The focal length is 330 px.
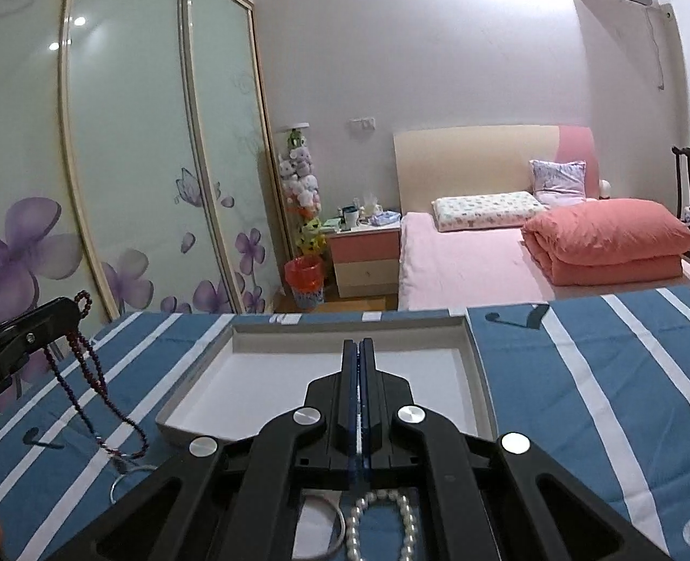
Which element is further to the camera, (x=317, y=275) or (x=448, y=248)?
(x=317, y=275)

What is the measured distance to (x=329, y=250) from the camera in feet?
7.169

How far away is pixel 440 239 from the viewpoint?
5.508 feet

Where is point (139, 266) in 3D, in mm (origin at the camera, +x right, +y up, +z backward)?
(-800, 47, -1123)

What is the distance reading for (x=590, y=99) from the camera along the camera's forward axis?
1.650 meters

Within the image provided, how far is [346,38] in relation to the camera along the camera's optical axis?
185.9 cm

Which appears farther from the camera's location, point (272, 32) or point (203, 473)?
point (272, 32)

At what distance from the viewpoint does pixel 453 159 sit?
200.6 centimetres

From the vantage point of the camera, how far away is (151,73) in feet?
3.537

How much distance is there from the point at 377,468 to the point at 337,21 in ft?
8.326

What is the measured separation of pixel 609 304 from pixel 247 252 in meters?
1.828

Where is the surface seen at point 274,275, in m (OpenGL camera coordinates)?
(-0.488, 0.034, -2.292)

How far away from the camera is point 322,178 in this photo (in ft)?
7.499

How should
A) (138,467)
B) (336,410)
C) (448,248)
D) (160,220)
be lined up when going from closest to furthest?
(336,410), (138,467), (160,220), (448,248)

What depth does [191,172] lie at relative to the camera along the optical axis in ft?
4.753

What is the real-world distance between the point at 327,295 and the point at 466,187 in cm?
119.0

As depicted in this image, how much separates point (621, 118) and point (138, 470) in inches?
118.29

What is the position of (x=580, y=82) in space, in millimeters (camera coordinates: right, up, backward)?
(1673, 1402, -1623)

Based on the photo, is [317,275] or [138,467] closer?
[138,467]

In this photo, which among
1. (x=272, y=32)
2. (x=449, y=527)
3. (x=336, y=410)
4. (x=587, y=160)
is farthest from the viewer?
(x=272, y=32)

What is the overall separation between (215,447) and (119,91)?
143.0 cm

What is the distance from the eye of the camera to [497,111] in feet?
6.141

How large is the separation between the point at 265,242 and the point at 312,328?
1831mm
